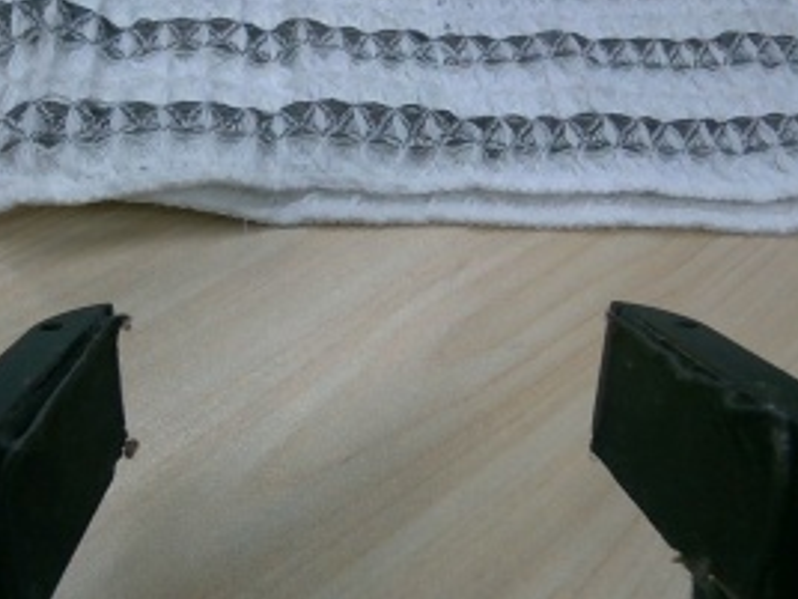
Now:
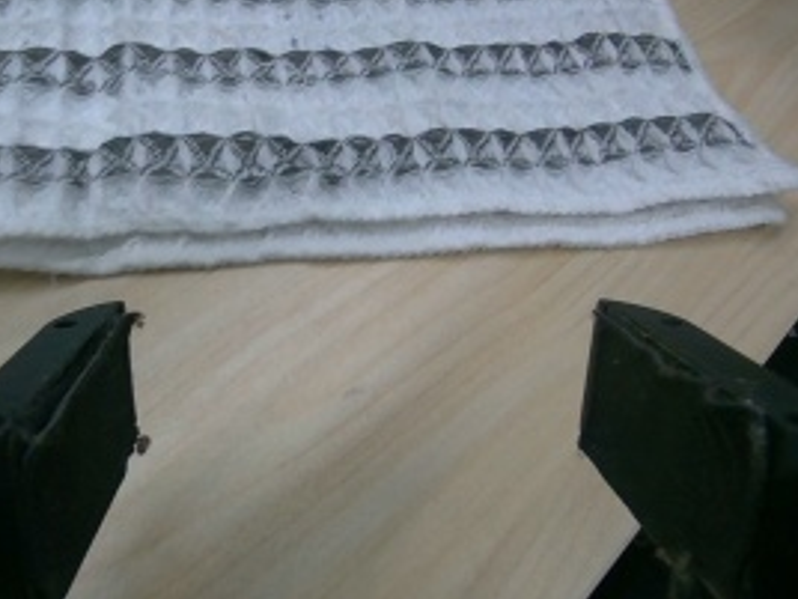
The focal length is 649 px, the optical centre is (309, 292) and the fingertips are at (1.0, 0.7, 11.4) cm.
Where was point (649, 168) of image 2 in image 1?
[791, 161]
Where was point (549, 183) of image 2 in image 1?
[694, 169]
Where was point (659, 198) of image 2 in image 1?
out of view
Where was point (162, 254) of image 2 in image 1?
[337, 210]
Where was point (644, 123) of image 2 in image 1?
[785, 119]
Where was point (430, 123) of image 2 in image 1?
[580, 107]
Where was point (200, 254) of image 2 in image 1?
[372, 212]
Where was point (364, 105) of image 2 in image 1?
[517, 88]
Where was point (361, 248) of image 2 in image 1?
[517, 218]
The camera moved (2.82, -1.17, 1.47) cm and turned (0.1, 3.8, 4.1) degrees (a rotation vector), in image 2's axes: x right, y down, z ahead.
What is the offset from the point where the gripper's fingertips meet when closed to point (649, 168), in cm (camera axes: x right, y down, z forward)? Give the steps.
Same point in image 1: (791, 161)
Lens distortion: small
With the camera's turn undone = (791, 161) rotated by (-0.1, -3.8, -4.1) degrees = (717, 137)
Disparity in x = 717 - 649 = 68 px
Pixels from centre = 717 - 309 = 408 px
Depth = (focal length · move right - pixels from centre · move ahead) / disparity = (649 · 2.82 - 408 · 1.47) / 68 = (1830.18 - 599.76) / 68 = 1230.42 / 68 = 18.1 cm
Right of the camera = (x - centre x) · depth / focal length = (649 - 309) · 18.1 / 649 = 9.5 cm
Down from the camera = (y - centre y) · depth / focal length = (168 - 292) · 18.1 / 649 = -3.5 cm
Offset = (right, down, depth) - fingertips = (9.5, -3.5, 18.1) - (1.0, 0.7, 11.4) = (8.5, -4.2, 6.7) cm
Between the fingers? no
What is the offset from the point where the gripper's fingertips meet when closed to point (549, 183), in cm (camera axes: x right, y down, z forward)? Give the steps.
Same point in image 1: (694, 169)
Lens distortion: small
With the camera's turn undone = (694, 169) rotated by (-0.1, -3.8, -4.1) degrees = (629, 150)
Disparity in x = 629 - 549 = 80 px
Pixels from centre = 629 - 309 = 320 px
Depth = (focal length · move right - pixels from centre · move ahead) / disparity = (649 · 2.82 - 320 · 1.47) / 80 = (1830.18 - 470.4) / 80 = 1359.78 / 80 = 17.0 cm
Right of the camera = (x - centre x) · depth / focal length = (549 - 309) · 17.0 / 649 = 6.3 cm
Down from the camera = (y - centre y) · depth / focal length = (183 - 292) · 17.0 / 649 = -2.9 cm
Offset = (right, down, depth) - fingertips = (6.3, -2.9, 17.0) - (1.0, 0.7, 11.4) = (5.3, -3.6, 5.6) cm
Between the fingers? no
